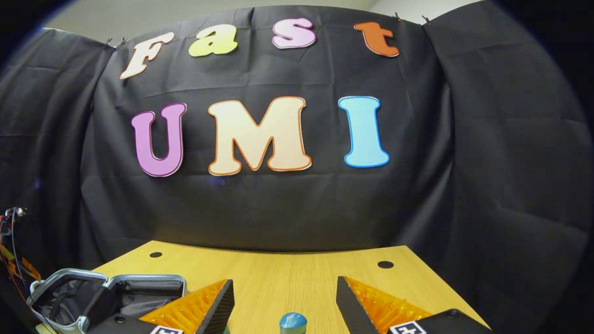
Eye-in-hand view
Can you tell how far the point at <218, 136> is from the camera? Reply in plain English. The camera sees the point at <218, 136> at a depth of 76.4cm.
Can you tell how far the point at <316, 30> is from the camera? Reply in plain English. The camera sees the point at <316, 30> at a depth of 85.3cm.
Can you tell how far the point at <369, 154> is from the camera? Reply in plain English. The camera sees the point at <369, 154> at a depth of 80.4cm.
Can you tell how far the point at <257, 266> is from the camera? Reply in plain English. The camera sees the point at <257, 266> at a depth of 64.4cm.
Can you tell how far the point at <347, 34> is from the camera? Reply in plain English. The camera sees the point at <347, 34> at a depth of 86.0cm.
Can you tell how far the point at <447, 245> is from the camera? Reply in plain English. The camera sees the point at <447, 245> at a depth of 79.6cm.
